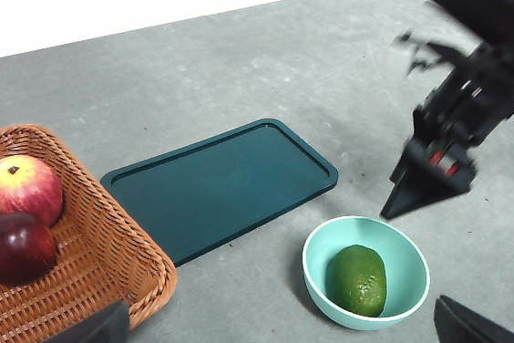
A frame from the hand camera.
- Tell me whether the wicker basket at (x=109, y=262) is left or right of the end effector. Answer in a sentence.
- To grasp the wicker basket at (x=109, y=262), the jaws have to slide left.
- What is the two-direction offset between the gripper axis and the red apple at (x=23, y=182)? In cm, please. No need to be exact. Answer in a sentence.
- The sideways and vertical offset from the gripper's axis to the red apple at (x=23, y=182) is 24cm left and 4cm down.
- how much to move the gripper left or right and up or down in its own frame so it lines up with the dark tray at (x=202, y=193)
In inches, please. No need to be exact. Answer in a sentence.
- Aligning the claw with the dark tray at (x=202, y=193) in the tool frame takes 4in left and 3in down.
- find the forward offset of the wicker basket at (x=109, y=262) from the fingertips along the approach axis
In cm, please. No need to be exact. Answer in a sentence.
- Only counting the approach direction, the wicker basket at (x=109, y=262) is forward of the fingertip plane by 26cm.
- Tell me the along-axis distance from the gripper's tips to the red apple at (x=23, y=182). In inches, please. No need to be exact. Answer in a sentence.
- The red apple at (x=23, y=182) lies ahead of the gripper tips, along the gripper axis, by 11in.
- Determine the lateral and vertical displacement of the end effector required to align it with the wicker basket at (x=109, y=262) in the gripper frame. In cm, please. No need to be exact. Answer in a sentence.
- To center the wicker basket at (x=109, y=262) on the tool axis, the gripper moves 17cm left and 12cm down.
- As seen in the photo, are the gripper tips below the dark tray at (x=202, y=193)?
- Yes.
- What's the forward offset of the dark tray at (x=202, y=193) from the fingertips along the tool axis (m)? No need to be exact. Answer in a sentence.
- Counting only the direction the gripper points, the dark tray at (x=202, y=193) is ahead of the jaw tips by 0.37m.
